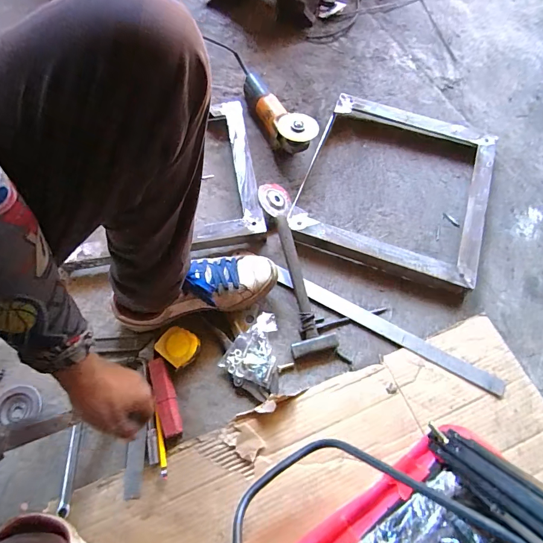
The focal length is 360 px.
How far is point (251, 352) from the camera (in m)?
0.591
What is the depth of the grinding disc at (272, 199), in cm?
73.3
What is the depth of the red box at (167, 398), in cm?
58.3
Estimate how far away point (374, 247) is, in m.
0.735
